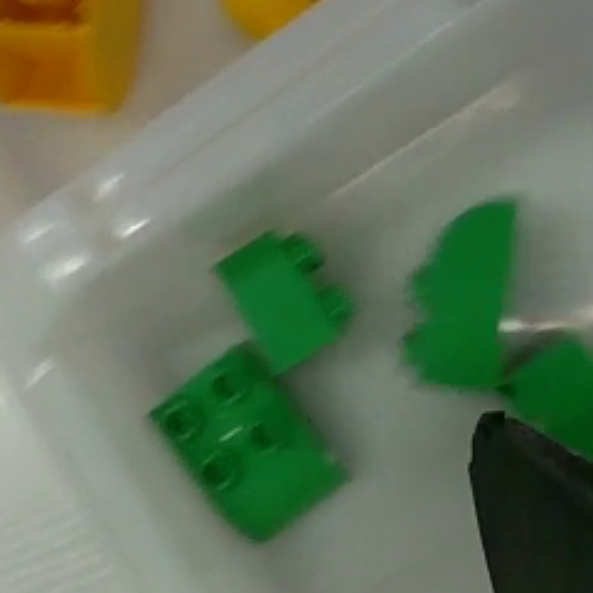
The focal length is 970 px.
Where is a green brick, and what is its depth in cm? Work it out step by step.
Pixel: (237, 429)
Endpoints: (195, 375), (298, 513)
Size in the image = √((298 - 195)² + (513 - 375)²) = 172 px
Actual size ≈ 4.5 cm
Depth = focal length × actual size / size in the image = 970 × 4.5 / 172 = 25.4 cm
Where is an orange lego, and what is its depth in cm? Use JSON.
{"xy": [57, 35], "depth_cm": 23.9}
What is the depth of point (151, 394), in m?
0.267
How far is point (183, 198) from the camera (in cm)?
20.0
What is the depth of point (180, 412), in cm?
25.2
